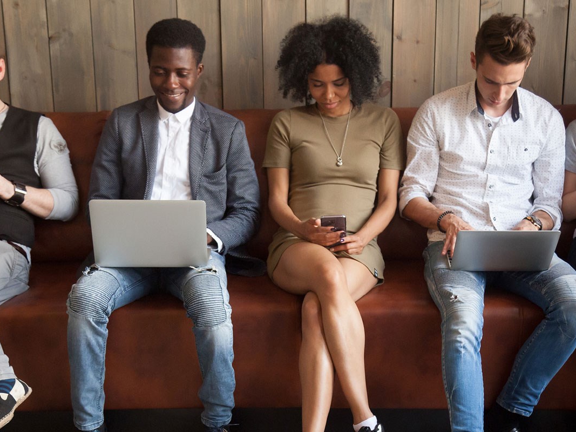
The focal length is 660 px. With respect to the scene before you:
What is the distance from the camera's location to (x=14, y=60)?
7.82ft

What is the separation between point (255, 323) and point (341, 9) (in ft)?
3.81

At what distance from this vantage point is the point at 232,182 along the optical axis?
6.59 ft

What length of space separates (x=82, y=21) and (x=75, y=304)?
1135mm

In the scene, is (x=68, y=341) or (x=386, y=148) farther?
(x=386, y=148)

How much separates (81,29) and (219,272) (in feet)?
3.64

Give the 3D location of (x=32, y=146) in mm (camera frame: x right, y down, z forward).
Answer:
(-786, -213, 2065)

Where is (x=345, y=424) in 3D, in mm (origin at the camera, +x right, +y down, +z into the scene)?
(161, 579, 1839)

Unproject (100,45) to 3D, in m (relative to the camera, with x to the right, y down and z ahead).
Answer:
(-0.66, -0.60, 2.36)

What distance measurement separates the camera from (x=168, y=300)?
71.7 inches

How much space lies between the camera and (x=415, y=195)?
1.95 m

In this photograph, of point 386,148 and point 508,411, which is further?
point 386,148

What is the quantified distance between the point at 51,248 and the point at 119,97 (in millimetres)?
601

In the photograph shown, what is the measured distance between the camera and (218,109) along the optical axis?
6.84 ft

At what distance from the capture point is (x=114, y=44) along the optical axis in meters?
2.35

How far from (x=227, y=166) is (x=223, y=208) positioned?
0.13m

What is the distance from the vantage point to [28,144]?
2.06 m

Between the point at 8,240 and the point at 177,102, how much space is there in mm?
646

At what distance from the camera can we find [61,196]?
2.07 m

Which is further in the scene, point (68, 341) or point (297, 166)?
point (297, 166)

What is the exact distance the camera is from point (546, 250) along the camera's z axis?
1.66m
